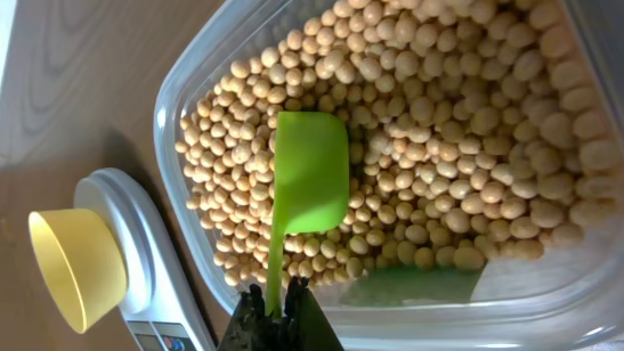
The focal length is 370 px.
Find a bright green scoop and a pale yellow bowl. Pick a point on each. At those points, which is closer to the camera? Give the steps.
Bright green scoop: pixel (310, 150), depth ~ 11.6 cm
Pale yellow bowl: pixel (72, 241), depth ~ 30.3 cm
Comparison: 11.6 < 30.3
Closer: bright green scoop
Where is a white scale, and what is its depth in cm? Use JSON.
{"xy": [159, 309], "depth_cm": 34.7}
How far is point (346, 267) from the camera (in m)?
0.145
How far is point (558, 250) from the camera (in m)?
0.090
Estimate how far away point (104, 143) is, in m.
0.391
